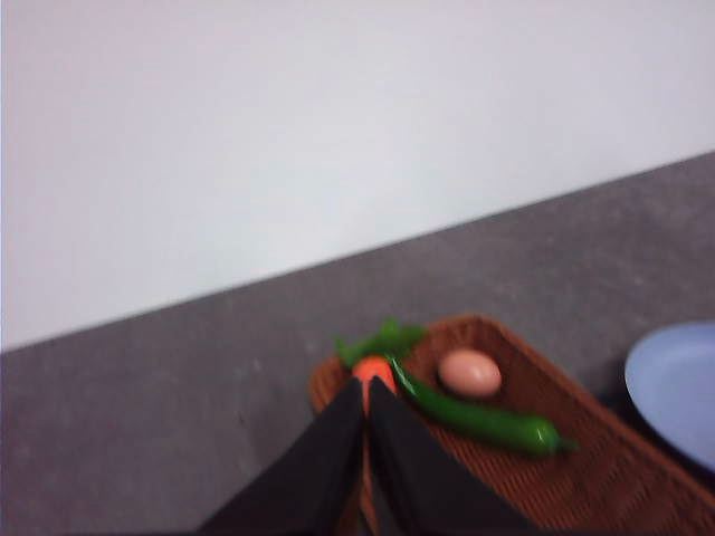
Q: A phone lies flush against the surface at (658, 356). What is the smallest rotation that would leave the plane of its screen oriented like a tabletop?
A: ~45°
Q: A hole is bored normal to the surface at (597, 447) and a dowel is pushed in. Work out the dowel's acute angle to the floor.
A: ~27°
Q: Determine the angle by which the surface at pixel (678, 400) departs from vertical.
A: ~85°
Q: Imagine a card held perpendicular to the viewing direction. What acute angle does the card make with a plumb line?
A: ~28°
